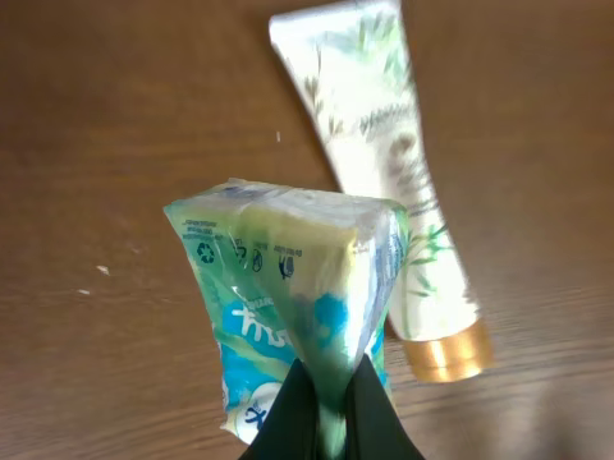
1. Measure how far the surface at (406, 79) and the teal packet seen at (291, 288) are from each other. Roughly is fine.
About 7 in, straight-line.
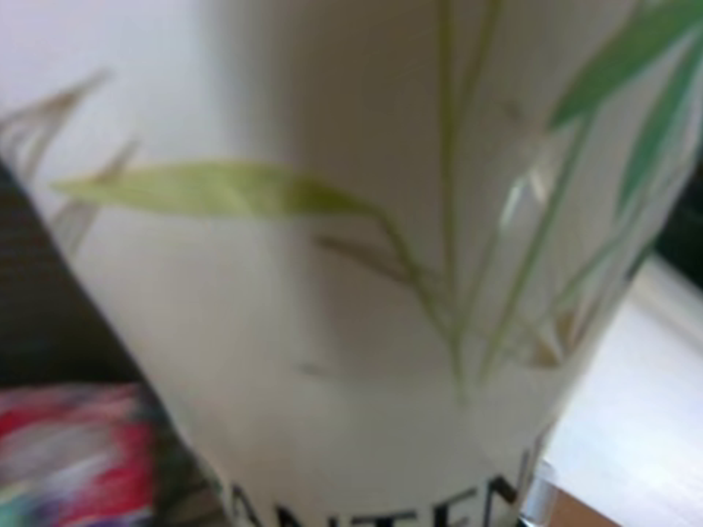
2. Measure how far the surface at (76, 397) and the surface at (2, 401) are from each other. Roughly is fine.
About 2 in, straight-line.
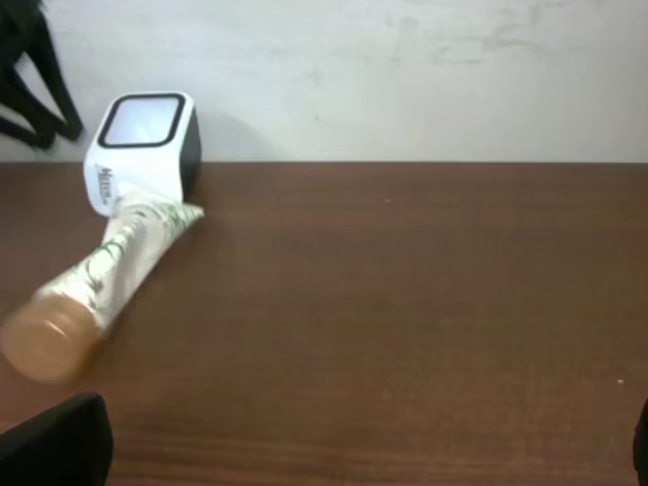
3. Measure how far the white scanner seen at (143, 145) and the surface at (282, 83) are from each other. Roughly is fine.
About 7 in, straight-line.
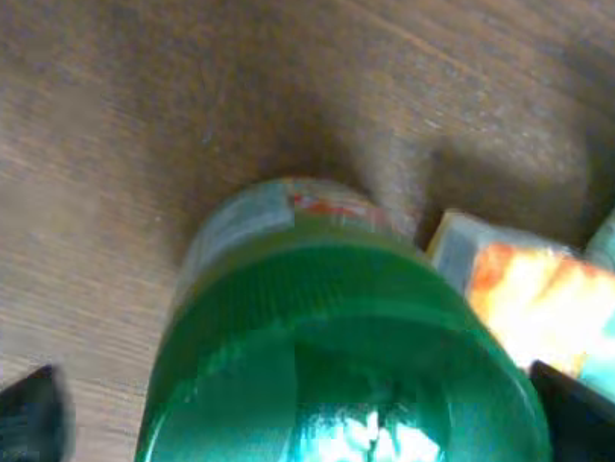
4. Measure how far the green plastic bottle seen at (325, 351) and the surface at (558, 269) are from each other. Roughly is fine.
About 4 in, straight-line.
